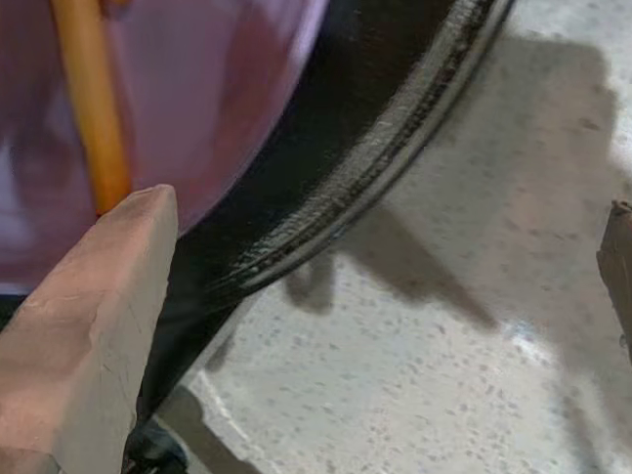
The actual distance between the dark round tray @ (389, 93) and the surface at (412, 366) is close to 5 inches.
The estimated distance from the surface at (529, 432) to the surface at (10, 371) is 7 inches.
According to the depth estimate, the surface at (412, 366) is 9 inches from the camera.
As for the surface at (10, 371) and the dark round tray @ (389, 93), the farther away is the dark round tray @ (389, 93).
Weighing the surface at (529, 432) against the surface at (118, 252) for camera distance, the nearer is the surface at (118, 252).
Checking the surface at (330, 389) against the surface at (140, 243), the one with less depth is the surface at (140, 243).
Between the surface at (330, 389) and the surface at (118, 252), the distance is 6 inches.
